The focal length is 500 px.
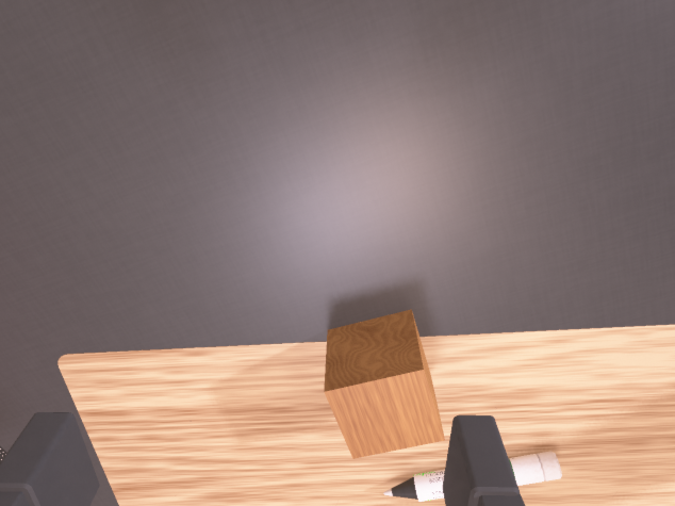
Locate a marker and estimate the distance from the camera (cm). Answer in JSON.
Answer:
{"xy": [521, 466], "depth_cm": 27.6}

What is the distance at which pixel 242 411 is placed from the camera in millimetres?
273

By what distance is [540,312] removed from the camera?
0.240 m

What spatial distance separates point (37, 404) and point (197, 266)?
0.133 metres

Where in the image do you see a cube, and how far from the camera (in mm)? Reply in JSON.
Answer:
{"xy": [381, 386], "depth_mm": 207}

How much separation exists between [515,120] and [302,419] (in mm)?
187

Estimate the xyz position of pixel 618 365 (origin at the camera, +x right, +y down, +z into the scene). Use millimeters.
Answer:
(143, 58, 254)

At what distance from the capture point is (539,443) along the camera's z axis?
28.1 cm

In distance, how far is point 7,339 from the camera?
9.95 inches

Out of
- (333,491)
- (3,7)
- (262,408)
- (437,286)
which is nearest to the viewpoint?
(3,7)

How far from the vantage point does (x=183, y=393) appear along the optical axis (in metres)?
0.268

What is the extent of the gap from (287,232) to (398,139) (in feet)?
0.207

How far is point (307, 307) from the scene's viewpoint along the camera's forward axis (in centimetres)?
24.0

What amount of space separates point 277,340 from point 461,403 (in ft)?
0.345

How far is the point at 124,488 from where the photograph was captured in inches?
12.03

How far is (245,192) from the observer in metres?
0.213

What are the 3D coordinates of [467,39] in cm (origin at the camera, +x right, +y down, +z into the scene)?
(4.8, -7.8, 18.3)

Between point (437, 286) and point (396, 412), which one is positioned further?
point (437, 286)

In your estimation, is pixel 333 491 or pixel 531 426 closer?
pixel 531 426
